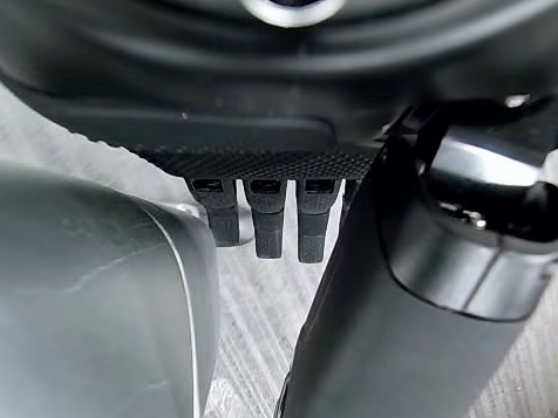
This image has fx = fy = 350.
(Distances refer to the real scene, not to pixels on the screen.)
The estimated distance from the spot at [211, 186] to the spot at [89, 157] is 0.516 metres.
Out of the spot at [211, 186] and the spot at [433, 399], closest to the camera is the spot at [433, 399].
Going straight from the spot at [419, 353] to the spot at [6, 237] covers 0.076 metres.
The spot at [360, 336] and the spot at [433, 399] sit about 0.019 metres from each other.
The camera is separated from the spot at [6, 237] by 0.065 metres.
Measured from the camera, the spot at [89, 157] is 0.562 metres away.
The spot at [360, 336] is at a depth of 0.066 metres.
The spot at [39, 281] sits 0.063 metres from the camera.
